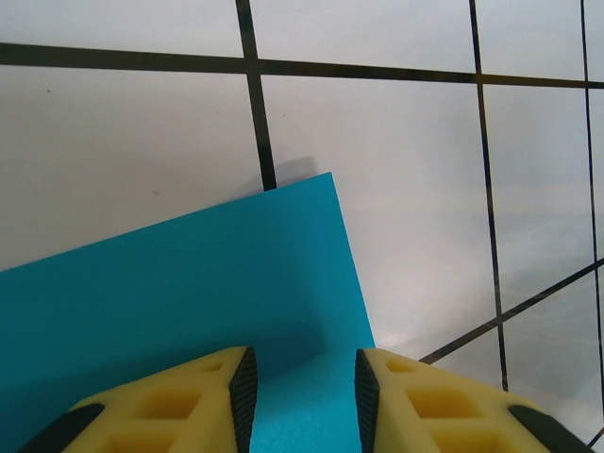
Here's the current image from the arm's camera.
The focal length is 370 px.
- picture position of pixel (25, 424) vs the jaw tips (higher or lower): lower
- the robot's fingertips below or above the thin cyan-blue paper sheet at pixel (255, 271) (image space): below
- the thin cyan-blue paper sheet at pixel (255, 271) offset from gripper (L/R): 13 mm to the left
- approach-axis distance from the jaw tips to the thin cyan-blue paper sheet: 13 mm
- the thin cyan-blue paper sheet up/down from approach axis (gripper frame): 20 mm up
